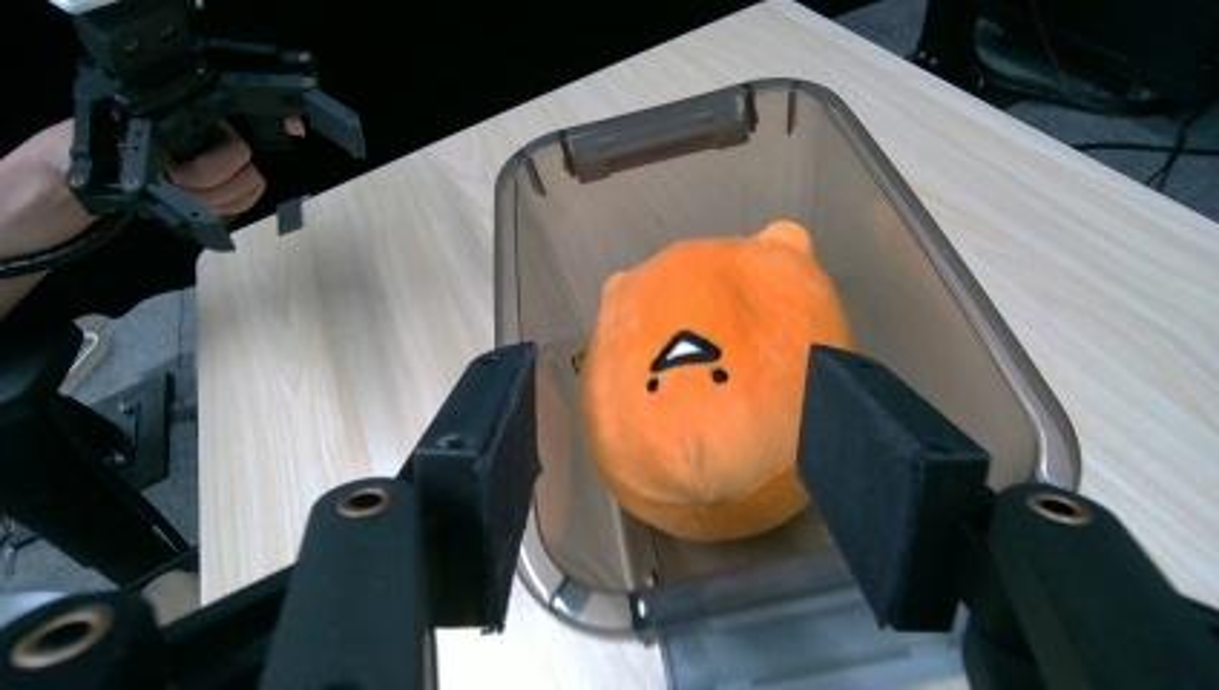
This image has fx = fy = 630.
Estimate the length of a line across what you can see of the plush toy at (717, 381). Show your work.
True span ≈ 12.9 cm
Opposite edges: (690, 239), (747, 535)
Span in pixels = √((747 - 690)² + (535 - 239)²) = 301 px
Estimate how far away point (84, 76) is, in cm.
32.2
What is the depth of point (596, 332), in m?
0.294
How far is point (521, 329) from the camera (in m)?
0.236
